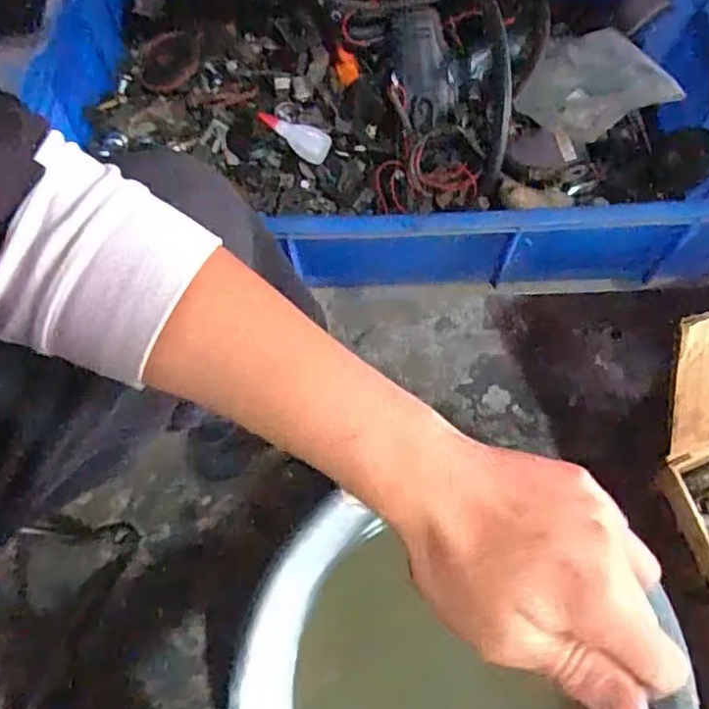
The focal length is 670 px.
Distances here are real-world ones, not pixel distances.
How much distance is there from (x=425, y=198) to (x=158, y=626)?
55.9 cm

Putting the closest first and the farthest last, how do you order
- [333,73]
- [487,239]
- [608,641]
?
1. [608,641]
2. [487,239]
3. [333,73]

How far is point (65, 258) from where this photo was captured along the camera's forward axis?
0.981 ft

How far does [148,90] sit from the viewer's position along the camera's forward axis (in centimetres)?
78.0

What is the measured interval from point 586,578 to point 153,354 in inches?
8.23

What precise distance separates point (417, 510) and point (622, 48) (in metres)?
0.55

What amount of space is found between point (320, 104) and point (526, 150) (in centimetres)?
24.3

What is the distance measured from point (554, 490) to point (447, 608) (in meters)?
0.07

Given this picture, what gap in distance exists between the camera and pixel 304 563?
0.69m

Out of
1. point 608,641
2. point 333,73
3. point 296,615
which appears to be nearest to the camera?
point 608,641

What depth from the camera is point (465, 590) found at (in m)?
0.29

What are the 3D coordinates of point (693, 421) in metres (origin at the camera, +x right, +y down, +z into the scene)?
(0.308, 0.057, 0.602)

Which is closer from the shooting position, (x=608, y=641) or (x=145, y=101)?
(x=608, y=641)

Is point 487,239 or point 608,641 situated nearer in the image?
point 608,641

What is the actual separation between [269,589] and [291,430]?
1.317ft

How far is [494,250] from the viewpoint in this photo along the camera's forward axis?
2.007ft

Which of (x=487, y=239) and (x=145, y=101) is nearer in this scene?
(x=487, y=239)

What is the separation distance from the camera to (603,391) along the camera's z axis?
0.90 m

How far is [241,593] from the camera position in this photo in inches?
32.53

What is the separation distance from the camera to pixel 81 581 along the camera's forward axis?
821mm

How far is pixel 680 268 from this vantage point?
0.68m

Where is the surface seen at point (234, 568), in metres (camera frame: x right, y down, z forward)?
(-0.136, 0.239, 0.834)

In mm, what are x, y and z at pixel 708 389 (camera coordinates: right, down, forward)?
(313, 28, 582)
